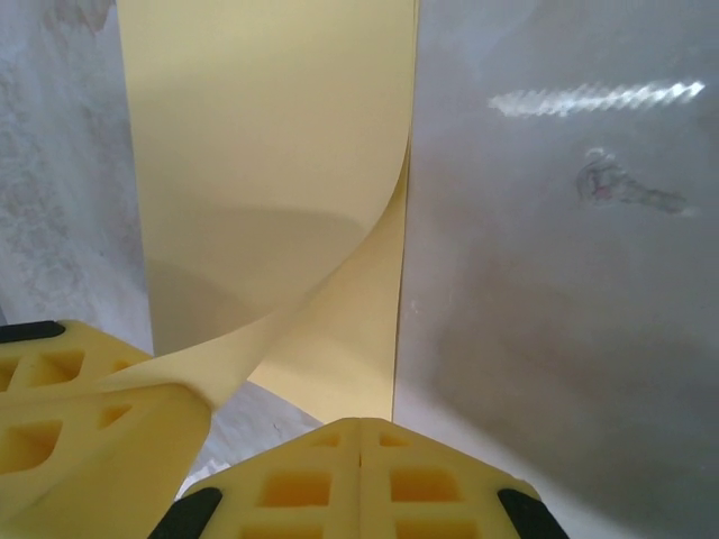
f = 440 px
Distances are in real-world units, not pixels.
What's the straight distance from the spot at pixel (344, 337) over to the spot at pixel (627, 467)? 67 mm
The spot at pixel (145, 147) or the spot at pixel (629, 203), farther from camera? The spot at pixel (145, 147)
Q: distance between the spot at pixel (145, 147) and the spot at pixel (649, 407)? 162 mm
Report the depth value at the spot at pixel (627, 467). 77 mm
the depth at the spot at pixel (107, 399)? 90 mm
More than 100 mm between the camera and the spot at pixel (649, 407)? (yes/no) No
Find the distance between the spot at pixel (667, 222) and the camera. 61 mm
Give me the direct distance from the spot at pixel (667, 222) to the spot at pixel (629, 203). 6 mm
